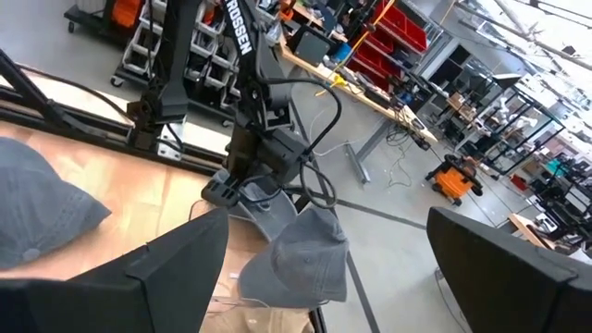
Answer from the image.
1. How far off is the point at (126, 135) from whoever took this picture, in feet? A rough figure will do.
About 2ft
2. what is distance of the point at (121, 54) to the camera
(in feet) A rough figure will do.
About 8ft
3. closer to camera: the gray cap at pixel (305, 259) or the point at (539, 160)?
The gray cap at pixel (305, 259)
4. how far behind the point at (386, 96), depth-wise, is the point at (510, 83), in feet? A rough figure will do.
About 8ft
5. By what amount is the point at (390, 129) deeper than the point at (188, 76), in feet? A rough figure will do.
About 3ft
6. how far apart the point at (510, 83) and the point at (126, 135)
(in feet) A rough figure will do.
About 21ft
